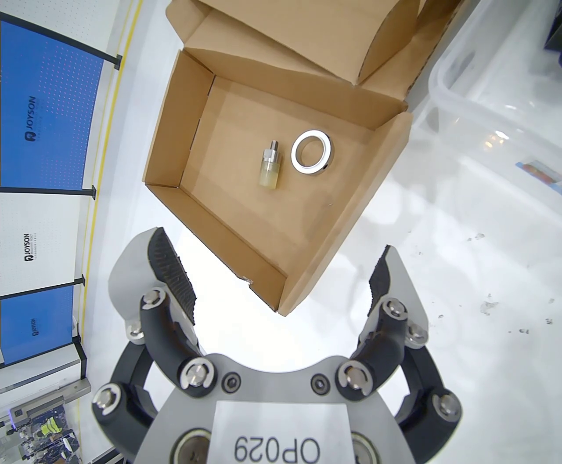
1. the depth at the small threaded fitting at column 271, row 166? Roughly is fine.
11 inches
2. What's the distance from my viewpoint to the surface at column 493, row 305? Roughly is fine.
7 inches
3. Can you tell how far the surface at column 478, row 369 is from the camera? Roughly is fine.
7 inches
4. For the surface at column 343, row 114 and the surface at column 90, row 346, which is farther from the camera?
The surface at column 90, row 346
